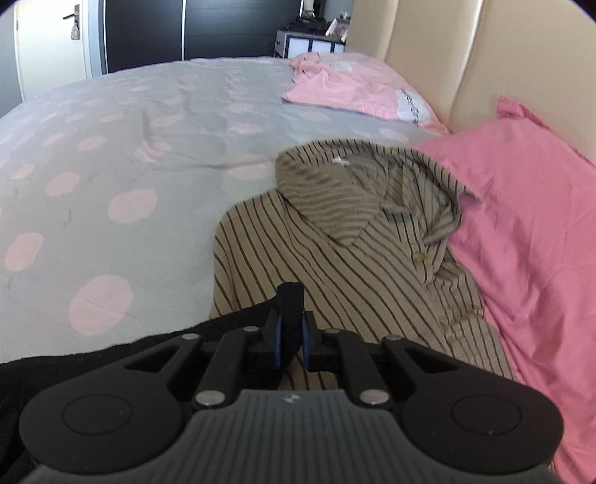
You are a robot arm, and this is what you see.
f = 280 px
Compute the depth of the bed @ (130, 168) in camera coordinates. 36.2 cm
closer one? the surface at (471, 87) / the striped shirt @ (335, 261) the striped shirt @ (335, 261)
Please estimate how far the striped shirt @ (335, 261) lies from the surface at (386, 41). 106.5 cm
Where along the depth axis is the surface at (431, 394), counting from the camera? 5.4 cm
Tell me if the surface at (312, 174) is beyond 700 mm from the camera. no
